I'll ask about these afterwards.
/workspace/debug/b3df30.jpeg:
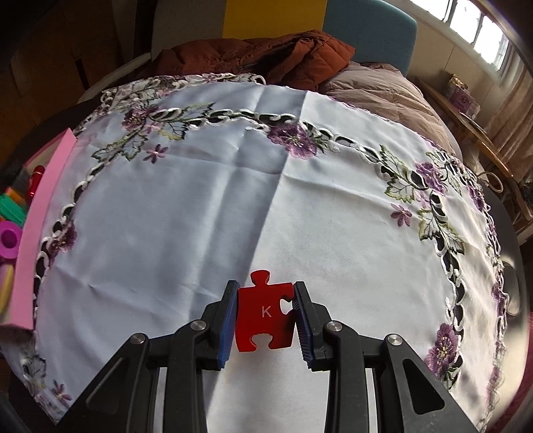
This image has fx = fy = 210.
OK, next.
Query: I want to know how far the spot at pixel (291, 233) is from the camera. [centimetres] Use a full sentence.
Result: Relative to the camera, the spot at pixel (291, 233) sits at a depth of 15.7 cm.
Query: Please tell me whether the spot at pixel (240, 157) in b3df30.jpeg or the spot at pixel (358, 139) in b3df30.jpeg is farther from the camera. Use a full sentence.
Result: Comparing how far the spot at pixel (240, 157) in b3df30.jpeg and the spot at pixel (358, 139) in b3df30.jpeg are from the camera, the farther is the spot at pixel (358, 139) in b3df30.jpeg.
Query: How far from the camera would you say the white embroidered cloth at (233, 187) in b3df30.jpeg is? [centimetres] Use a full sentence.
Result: The photo places the white embroidered cloth at (233, 187) in b3df30.jpeg at a depth of 17.3 cm.
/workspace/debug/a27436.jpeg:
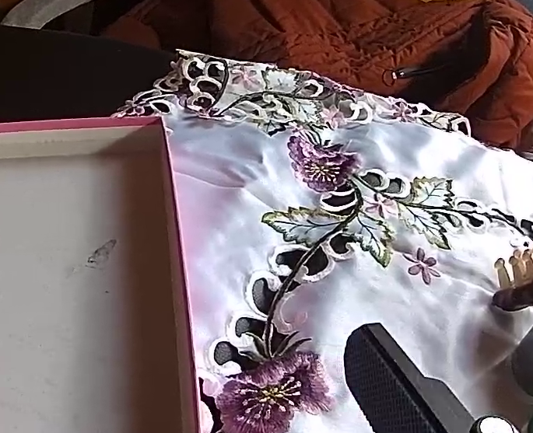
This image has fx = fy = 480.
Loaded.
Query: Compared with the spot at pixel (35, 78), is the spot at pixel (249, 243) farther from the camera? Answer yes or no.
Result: No.
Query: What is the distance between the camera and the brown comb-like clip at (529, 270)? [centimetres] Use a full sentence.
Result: By my estimate, the brown comb-like clip at (529, 270) is 27.2 cm from the camera.
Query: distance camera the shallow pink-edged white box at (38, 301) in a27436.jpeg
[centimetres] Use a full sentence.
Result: The shallow pink-edged white box at (38, 301) in a27436.jpeg is at a depth of 24.0 cm.
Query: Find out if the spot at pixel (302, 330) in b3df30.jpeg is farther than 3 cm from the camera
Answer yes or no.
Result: Yes.
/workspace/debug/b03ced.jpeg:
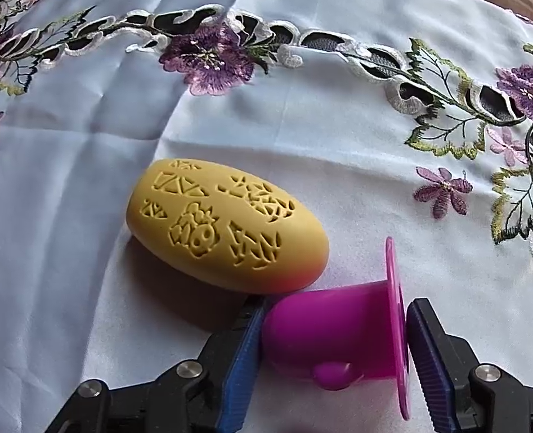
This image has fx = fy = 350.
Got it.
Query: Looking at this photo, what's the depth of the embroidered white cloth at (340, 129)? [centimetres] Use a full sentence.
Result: The z-distance from the camera to the embroidered white cloth at (340, 129) is 15.5 cm.
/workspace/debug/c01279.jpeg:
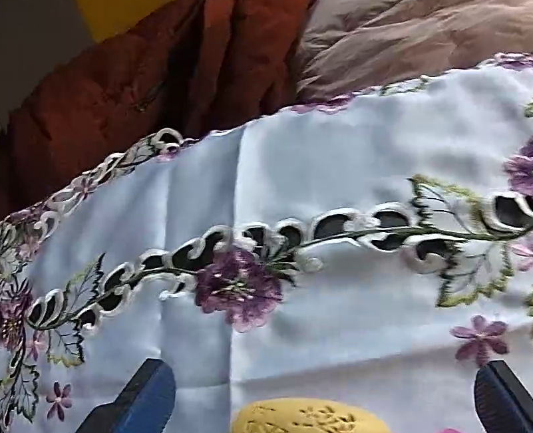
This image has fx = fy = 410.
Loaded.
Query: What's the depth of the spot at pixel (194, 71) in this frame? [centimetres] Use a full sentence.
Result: Looking through the camera, the spot at pixel (194, 71) is about 50.6 cm away.
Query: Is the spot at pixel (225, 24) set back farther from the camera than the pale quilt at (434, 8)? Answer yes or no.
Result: Yes.
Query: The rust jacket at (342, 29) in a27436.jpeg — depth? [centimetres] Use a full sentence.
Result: The estimated depth of the rust jacket at (342, 29) in a27436.jpeg from the camera is 72.9 cm.
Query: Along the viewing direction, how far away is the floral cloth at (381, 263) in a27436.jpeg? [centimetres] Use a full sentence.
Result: In camera coordinates, the floral cloth at (381, 263) in a27436.jpeg has a depth of 30.9 cm.
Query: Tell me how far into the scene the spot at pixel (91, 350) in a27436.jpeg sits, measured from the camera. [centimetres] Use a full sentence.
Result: The depth of the spot at pixel (91, 350) in a27436.jpeg is 22.4 cm.
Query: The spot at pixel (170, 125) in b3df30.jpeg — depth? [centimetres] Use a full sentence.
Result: The spot at pixel (170, 125) in b3df30.jpeg lies at roughly 20.9 cm from the camera.
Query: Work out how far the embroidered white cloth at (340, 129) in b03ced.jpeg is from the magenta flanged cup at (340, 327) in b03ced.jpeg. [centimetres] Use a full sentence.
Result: The straight-line distance between the embroidered white cloth at (340, 129) in b03ced.jpeg and the magenta flanged cup at (340, 327) in b03ced.jpeg is 9.7 cm.
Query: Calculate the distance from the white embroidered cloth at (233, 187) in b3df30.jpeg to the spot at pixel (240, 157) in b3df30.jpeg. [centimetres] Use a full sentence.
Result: In the real scene, the white embroidered cloth at (233, 187) in b3df30.jpeg and the spot at pixel (240, 157) in b3df30.jpeg are separated by 3.9 cm, point to point.
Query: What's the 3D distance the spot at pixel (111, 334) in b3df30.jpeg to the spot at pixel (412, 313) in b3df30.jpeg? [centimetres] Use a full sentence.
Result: Measured point to point, the spot at pixel (111, 334) in b3df30.jpeg and the spot at pixel (412, 313) in b3df30.jpeg are 24.1 cm apart.
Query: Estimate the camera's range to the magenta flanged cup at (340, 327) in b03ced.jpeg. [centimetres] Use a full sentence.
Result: Measured from the camera, the magenta flanged cup at (340, 327) in b03ced.jpeg is 9.2 cm away.
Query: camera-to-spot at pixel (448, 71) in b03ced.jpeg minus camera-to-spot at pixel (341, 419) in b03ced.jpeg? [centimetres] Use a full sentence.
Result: The spot at pixel (448, 71) in b03ced.jpeg sits deeper in the scene than the spot at pixel (341, 419) in b03ced.jpeg, by 7.0 cm.
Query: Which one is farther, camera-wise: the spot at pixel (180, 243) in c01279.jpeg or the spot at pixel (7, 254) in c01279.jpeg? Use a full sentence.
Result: Of the spot at pixel (180, 243) in c01279.jpeg and the spot at pixel (7, 254) in c01279.jpeg, the one sitting further away is the spot at pixel (7, 254) in c01279.jpeg.
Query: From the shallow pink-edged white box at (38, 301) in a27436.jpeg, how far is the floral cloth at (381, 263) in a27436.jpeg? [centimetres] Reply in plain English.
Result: Straight-line distance, the shallow pink-edged white box at (38, 301) in a27436.jpeg to the floral cloth at (381, 263) in a27436.jpeg: 21.2 cm.
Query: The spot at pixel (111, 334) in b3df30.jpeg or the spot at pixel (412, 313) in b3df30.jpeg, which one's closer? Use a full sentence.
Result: Out of the spot at pixel (412, 313) in b3df30.jpeg and the spot at pixel (111, 334) in b3df30.jpeg, closest to the camera is the spot at pixel (111, 334) in b3df30.jpeg.
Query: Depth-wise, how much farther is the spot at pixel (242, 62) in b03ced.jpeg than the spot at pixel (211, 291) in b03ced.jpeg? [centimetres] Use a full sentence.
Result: The spot at pixel (242, 62) in b03ced.jpeg is farther from the camera than the spot at pixel (211, 291) in b03ced.jpeg by 5.0 cm.
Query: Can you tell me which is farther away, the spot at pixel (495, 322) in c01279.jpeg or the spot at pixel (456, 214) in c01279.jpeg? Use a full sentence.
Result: Depth comparison of the spot at pixel (495, 322) in c01279.jpeg and the spot at pixel (456, 214) in c01279.jpeg: the farther is the spot at pixel (456, 214) in c01279.jpeg.
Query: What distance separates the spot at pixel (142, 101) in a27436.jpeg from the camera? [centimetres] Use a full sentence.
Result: The depth at the spot at pixel (142, 101) in a27436.jpeg is 41.1 cm.
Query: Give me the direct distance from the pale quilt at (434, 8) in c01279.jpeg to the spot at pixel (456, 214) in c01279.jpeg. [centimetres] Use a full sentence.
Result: The vector from the pale quilt at (434, 8) in c01279.jpeg to the spot at pixel (456, 214) in c01279.jpeg has a length of 28.8 cm.
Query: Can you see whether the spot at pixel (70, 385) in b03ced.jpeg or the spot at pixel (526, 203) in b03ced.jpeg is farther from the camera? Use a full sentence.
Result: Out of the spot at pixel (70, 385) in b03ced.jpeg and the spot at pixel (526, 203) in b03ced.jpeg, the one further from the camera is the spot at pixel (526, 203) in b03ced.jpeg.
